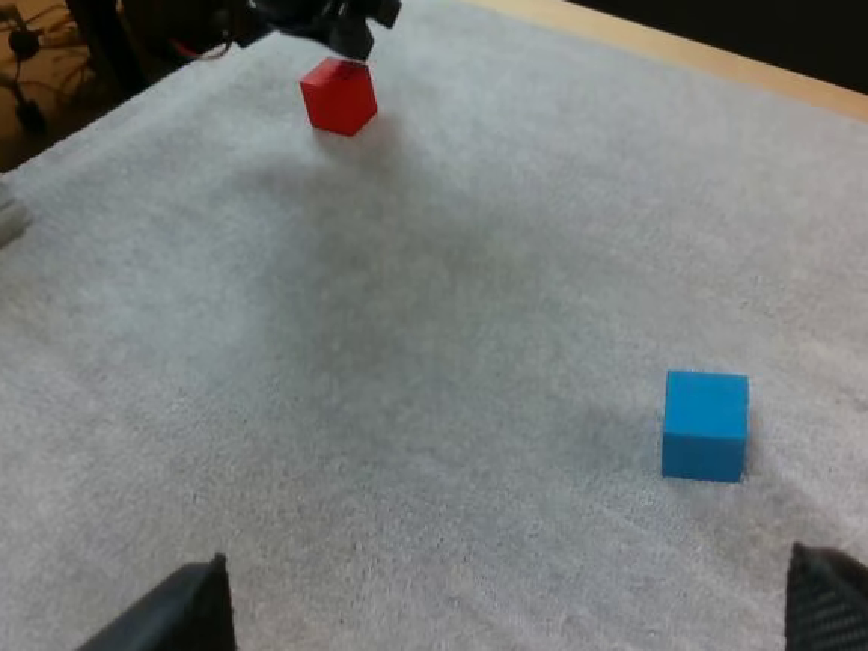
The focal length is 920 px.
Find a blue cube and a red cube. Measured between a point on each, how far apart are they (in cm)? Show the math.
Blue cube: at (706, 419), depth ≈ 45.4 cm
Red cube: at (336, 88), depth ≈ 68.3 cm
Offset in the image plane ≈ 31.4 cm
Depth offset = 68.3 - 45.4 = 22.9 cm
Total distance = sqrt(offset in the image plane^2 + depth offset^2) = sqrt(31.4^2 + 22.9^2) = 38.9 cm
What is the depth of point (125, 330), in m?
0.60
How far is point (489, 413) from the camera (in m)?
0.52
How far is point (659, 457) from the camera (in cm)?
48.7
